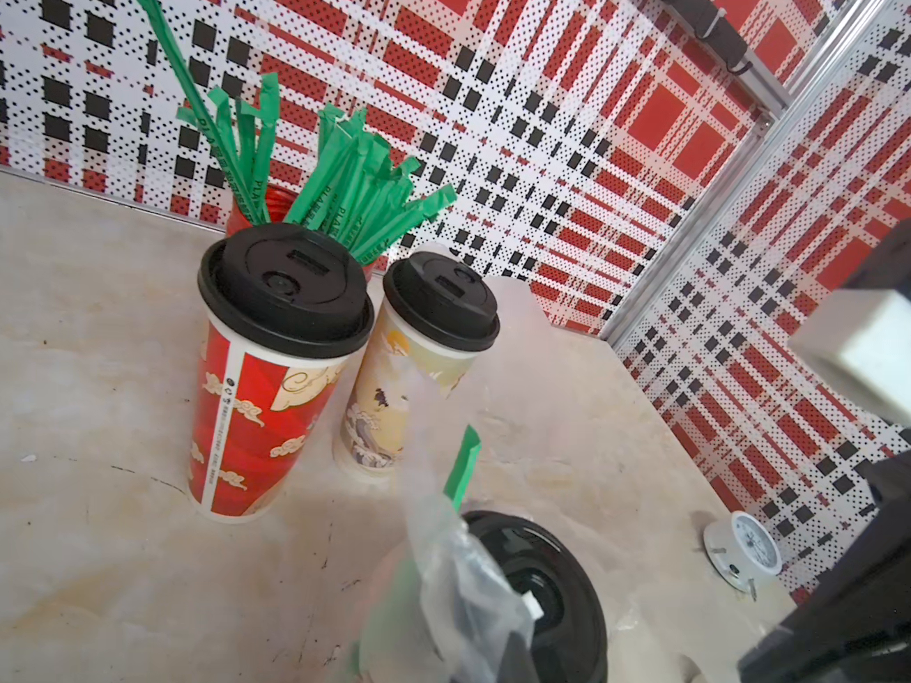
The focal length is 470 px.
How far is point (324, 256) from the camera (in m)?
0.268
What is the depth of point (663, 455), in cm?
72.5
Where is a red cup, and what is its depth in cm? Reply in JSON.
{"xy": [279, 277], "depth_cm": 23.4}
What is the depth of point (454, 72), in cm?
57.1
